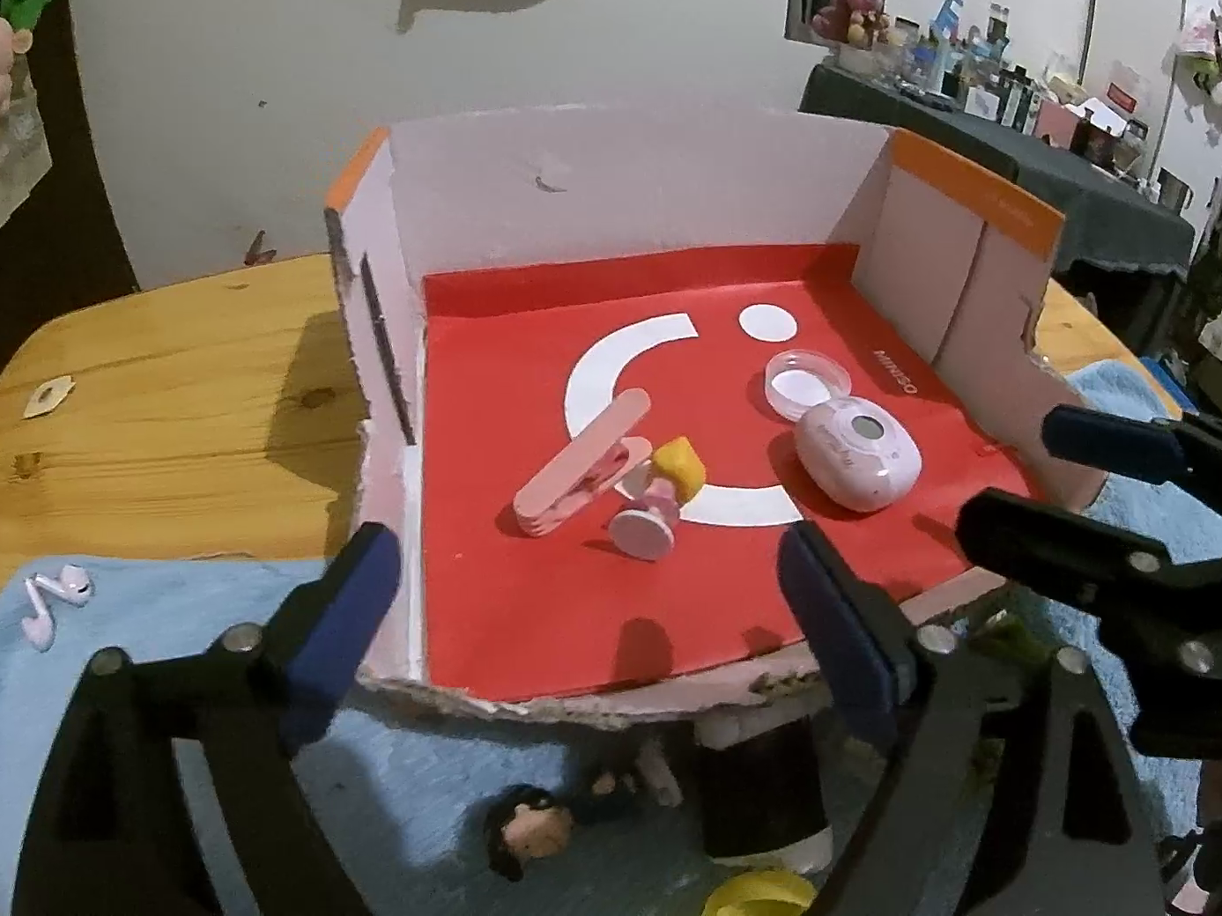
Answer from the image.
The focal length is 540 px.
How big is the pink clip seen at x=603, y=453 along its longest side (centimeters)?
Estimated 5.8 centimeters.
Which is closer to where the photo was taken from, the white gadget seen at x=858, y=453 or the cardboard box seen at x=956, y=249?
Pretty sure it's the white gadget.
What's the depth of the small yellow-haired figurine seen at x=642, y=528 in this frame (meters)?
Maybe 0.164 meters.
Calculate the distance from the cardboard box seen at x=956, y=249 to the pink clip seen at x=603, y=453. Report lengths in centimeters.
roughly 21.3 centimeters
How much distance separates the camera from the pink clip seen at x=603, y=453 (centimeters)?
The pink clip seen at x=603, y=453 sits about 18.2 centimeters away.
